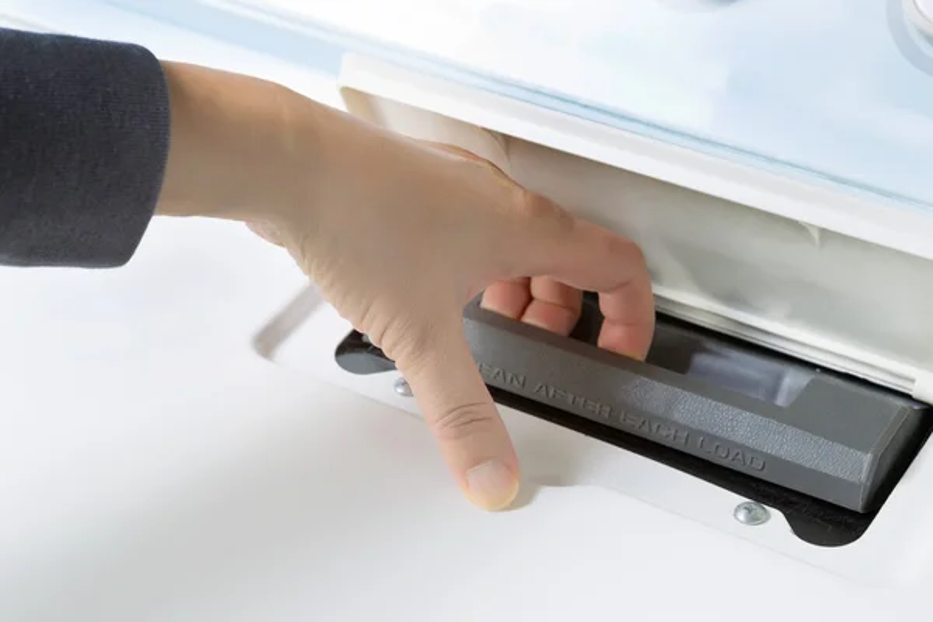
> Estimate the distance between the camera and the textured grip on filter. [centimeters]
Roughly 58.7 cm.
